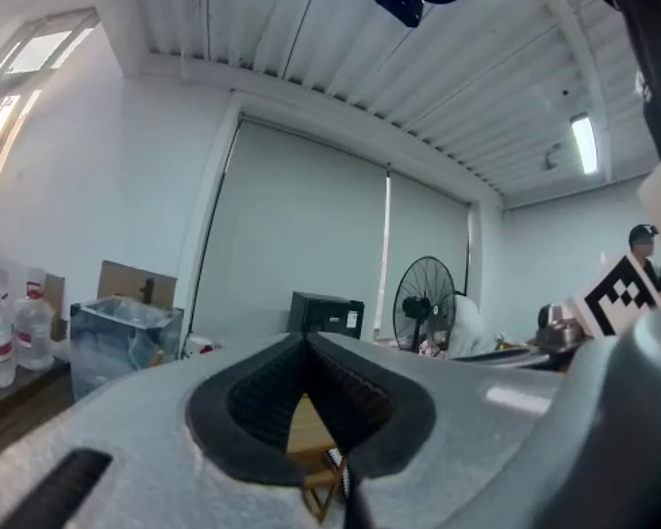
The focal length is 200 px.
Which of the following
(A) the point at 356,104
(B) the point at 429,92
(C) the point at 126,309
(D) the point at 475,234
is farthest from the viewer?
(D) the point at 475,234

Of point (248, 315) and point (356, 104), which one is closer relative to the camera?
point (248, 315)

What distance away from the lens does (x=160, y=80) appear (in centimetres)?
103.3

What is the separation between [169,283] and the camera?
1185mm

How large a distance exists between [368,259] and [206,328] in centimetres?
167.9

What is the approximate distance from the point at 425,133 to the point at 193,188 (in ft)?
8.59

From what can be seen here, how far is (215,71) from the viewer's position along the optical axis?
1198 millimetres

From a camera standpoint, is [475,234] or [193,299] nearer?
[193,299]

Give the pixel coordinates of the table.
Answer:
[312, 436]

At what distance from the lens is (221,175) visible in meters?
1.51

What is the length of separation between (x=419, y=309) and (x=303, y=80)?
231.9cm

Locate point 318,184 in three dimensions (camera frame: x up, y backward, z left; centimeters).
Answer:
(79.6, -193.6, 11.2)

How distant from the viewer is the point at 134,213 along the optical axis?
107.3 centimetres

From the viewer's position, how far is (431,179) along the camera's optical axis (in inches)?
101.22

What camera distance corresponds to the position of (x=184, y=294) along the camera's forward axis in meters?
1.24

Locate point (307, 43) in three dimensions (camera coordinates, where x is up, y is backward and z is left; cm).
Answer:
(180.0, -109.9, 13.0)

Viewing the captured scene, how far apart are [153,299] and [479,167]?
421.5cm

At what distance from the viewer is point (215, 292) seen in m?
1.54
